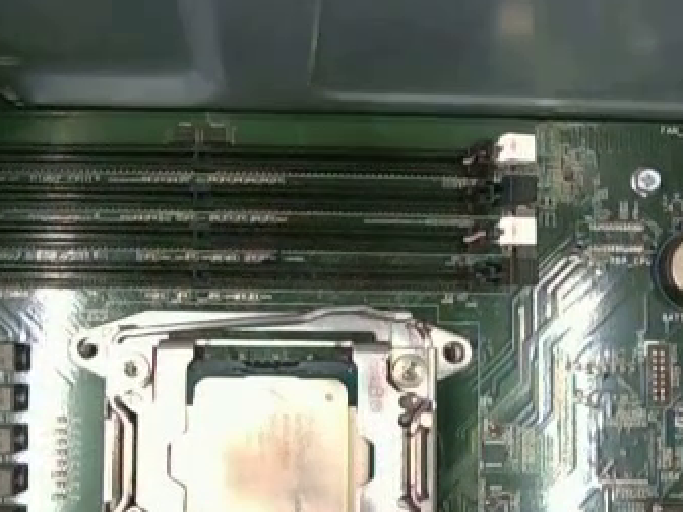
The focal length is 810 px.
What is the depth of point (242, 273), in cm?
20.6
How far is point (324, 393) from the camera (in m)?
0.200
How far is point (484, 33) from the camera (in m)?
0.170
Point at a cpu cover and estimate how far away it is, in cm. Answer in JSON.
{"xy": [413, 450], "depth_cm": 20.2}
